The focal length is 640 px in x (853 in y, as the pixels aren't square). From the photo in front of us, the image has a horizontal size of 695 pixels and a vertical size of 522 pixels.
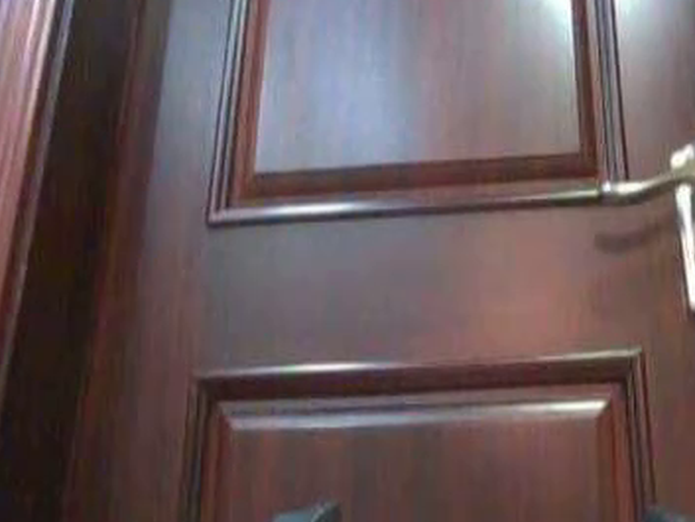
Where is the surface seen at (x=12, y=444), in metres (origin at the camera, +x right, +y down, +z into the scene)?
(-0.293, 0.124, 0.626)

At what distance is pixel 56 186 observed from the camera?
70.2cm

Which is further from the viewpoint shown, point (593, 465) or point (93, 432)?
point (93, 432)

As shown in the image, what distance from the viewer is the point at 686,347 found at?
0.573m

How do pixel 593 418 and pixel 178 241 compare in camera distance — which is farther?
pixel 178 241

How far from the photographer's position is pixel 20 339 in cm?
64.3

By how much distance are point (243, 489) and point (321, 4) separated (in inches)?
17.14

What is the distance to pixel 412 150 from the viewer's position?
2.350ft

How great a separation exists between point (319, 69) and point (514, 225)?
27.4cm

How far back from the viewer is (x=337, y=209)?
0.717 metres

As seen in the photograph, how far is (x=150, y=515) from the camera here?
0.663m

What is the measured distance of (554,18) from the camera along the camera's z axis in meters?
0.721

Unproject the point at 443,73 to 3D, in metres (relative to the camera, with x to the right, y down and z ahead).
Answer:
(0.113, -0.160, 0.736)

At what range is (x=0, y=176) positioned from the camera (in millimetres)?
677

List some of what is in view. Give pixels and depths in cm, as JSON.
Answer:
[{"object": "silver handle", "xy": [690, 213], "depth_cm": 59.5}]

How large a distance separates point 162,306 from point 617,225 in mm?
486

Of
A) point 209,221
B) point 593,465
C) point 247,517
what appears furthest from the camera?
point 209,221

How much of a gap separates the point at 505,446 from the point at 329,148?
1.045 feet
